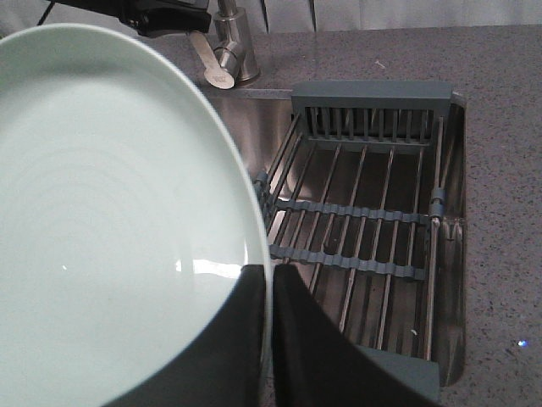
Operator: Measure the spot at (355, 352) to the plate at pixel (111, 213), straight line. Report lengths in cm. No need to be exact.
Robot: 12 cm
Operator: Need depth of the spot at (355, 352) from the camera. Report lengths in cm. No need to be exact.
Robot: 7 cm
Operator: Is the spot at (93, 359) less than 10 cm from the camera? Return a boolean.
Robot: false
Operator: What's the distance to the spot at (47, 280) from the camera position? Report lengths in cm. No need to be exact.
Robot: 16 cm
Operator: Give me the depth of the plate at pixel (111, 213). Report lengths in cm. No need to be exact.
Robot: 16 cm
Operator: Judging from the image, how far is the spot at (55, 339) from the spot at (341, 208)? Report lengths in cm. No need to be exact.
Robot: 32 cm
